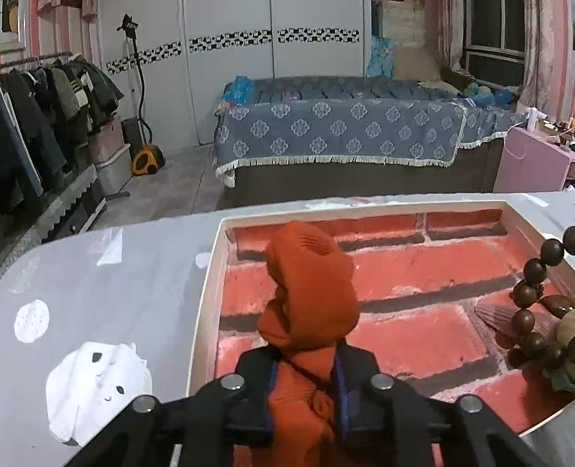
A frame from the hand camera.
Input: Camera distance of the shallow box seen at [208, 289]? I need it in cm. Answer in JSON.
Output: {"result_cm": 21.2}
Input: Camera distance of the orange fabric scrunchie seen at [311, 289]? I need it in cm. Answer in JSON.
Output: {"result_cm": 8.6}
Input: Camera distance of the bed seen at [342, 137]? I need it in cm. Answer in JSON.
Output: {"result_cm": 130.7}
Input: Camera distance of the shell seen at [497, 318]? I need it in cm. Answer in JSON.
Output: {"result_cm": 18.6}
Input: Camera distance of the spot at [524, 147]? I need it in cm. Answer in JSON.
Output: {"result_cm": 125.1}
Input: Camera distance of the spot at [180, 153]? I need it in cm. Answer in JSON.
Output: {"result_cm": 306.3}
